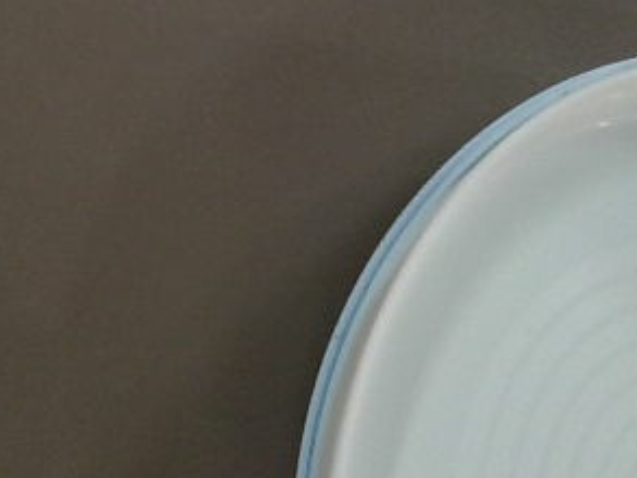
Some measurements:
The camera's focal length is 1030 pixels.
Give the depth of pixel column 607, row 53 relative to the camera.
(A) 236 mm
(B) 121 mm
(A)

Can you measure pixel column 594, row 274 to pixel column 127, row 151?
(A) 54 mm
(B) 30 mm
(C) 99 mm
(C)

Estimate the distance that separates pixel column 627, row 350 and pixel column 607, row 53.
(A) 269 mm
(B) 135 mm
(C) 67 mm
(C)

